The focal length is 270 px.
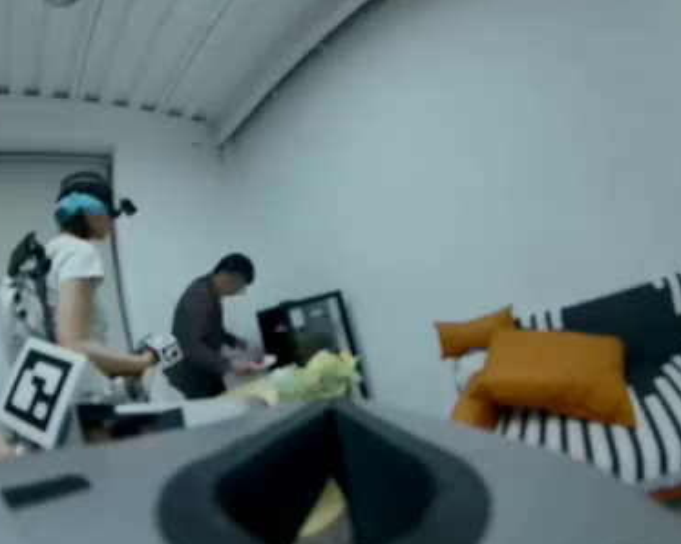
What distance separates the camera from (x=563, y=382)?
0.630 m

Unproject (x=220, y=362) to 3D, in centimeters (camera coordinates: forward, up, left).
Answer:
(121.8, -43.6, 57.6)

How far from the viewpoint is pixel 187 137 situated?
2151 millimetres

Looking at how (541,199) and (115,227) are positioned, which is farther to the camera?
(115,227)

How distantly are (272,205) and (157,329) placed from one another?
1279 mm

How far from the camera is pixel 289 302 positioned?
5.212 feet

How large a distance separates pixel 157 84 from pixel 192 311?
1.836 meters

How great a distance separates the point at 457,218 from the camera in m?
1.291

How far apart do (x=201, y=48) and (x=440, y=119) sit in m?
1.678

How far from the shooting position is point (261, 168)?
7.186 feet

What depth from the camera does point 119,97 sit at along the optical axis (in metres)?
1.583

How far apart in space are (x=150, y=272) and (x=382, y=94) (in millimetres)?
1955

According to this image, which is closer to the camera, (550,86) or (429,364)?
(550,86)

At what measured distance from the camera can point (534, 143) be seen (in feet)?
3.328

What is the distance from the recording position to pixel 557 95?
0.902m

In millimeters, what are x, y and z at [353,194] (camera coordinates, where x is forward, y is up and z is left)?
(1658, 480, -81)

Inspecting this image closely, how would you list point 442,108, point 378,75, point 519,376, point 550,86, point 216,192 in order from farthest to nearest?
point 216,192 > point 378,75 > point 442,108 > point 550,86 > point 519,376

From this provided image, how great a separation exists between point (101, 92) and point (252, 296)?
6.823 feet

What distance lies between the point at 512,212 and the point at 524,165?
223 mm

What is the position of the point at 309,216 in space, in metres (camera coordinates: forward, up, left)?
(1.905, 0.394, 0.218)

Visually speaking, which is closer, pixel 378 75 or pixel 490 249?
pixel 490 249

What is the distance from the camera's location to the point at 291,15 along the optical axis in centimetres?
142.9

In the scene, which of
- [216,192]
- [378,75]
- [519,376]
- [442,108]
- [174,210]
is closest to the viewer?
[519,376]
